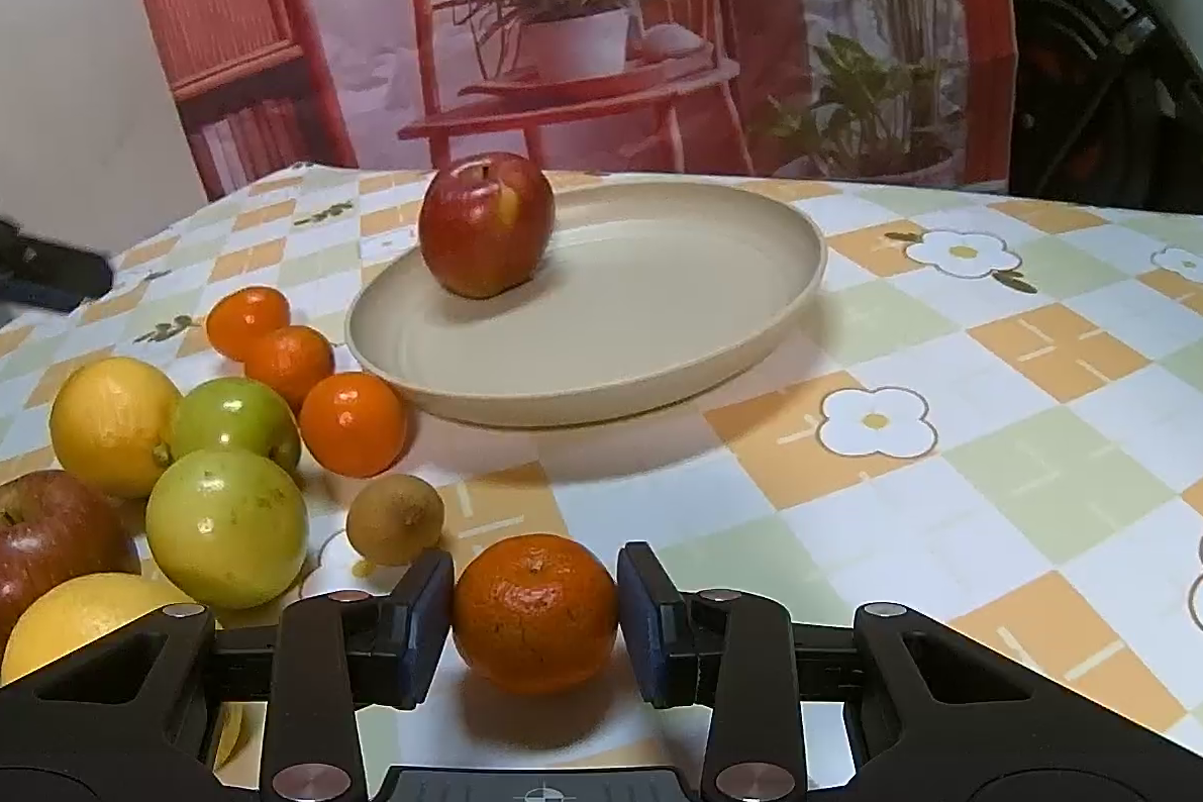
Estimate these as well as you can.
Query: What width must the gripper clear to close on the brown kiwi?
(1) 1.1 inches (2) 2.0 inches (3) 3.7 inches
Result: 1
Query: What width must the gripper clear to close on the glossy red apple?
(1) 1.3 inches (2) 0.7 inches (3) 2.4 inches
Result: 3
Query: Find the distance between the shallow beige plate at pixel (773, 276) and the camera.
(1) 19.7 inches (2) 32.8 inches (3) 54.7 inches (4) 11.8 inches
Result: 4
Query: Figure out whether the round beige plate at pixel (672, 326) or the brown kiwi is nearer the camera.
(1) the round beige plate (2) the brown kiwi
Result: 2
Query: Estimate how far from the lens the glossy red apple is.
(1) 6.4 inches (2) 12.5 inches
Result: 2
